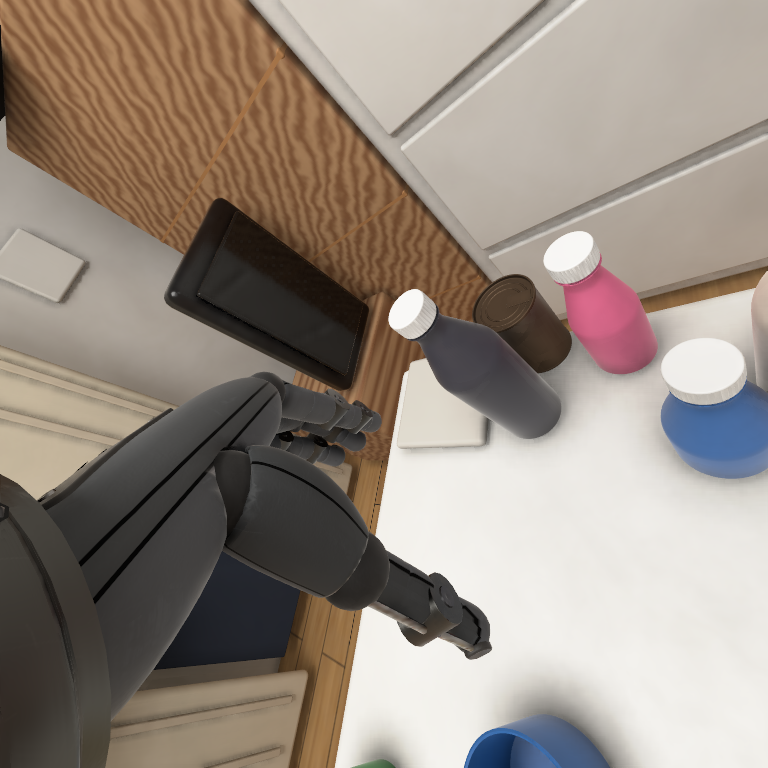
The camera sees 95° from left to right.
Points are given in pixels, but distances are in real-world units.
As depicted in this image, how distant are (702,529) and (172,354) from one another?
1569 mm

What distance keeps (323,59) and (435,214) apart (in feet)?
1.295

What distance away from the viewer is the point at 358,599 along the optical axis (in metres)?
0.083

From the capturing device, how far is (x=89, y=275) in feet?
4.051

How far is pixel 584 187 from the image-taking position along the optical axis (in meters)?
0.766

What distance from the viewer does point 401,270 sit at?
1099 millimetres

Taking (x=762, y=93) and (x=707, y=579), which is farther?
(x=762, y=93)

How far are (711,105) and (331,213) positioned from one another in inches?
30.75

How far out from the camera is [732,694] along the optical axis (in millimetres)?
224

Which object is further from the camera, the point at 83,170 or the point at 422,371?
the point at 83,170

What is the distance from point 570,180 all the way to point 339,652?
64.78 inches

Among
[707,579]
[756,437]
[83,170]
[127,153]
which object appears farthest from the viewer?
[83,170]

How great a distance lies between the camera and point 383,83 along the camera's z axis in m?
0.655

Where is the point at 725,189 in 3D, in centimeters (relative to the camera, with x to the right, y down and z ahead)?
(69.8, -39.8, 71.8)

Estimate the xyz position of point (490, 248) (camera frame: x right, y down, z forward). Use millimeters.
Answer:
(298, -379, 981)

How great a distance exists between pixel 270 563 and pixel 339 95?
34.49 inches

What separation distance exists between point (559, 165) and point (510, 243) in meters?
0.234

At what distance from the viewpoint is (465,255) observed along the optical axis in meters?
1.018

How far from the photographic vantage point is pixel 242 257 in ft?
2.826

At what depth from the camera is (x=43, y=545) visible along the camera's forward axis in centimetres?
4.3

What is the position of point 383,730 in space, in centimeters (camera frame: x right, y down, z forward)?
(-0.1, 36.1, 36.6)

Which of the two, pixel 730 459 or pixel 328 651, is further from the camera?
pixel 328 651

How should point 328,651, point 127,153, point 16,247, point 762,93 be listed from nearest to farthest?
point 762,93
point 127,153
point 16,247
point 328,651
